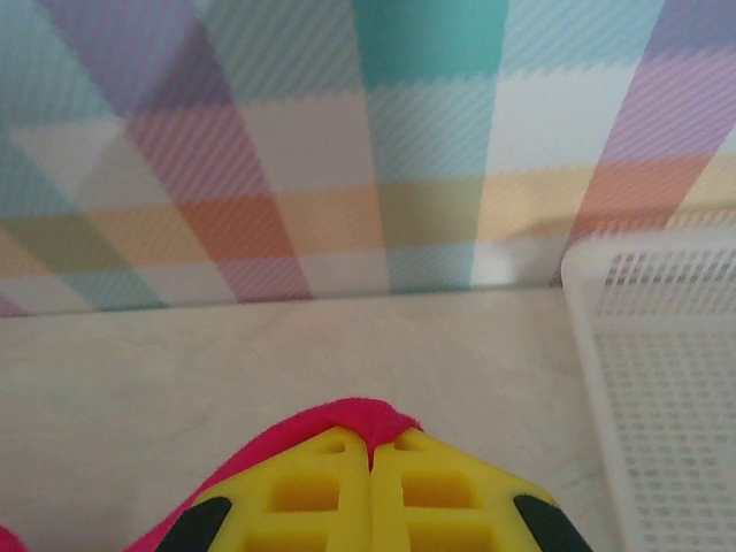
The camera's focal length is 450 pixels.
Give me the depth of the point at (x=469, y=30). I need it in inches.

Looks like 10.4 in.

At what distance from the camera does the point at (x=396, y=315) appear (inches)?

Maybe 19.2 in.

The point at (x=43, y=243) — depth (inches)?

17.0 in, roughly.

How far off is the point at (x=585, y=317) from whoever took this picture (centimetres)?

That's 35.5 cm.

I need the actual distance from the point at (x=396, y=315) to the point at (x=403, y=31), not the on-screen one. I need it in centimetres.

Close to 29.1 cm.

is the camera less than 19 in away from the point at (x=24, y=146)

Yes

